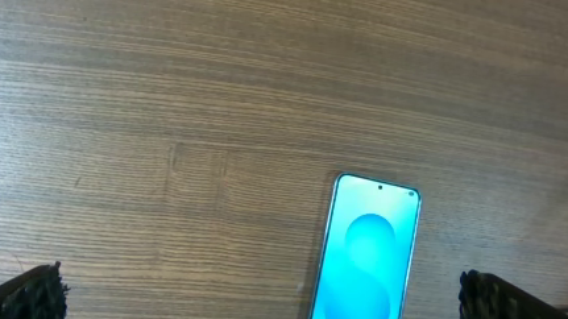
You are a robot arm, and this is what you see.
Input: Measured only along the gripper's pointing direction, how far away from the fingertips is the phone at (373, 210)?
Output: 19.5 centimeters
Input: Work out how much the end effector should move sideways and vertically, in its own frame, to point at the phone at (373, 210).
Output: right by 7.7 centimeters / down by 11.6 centimeters
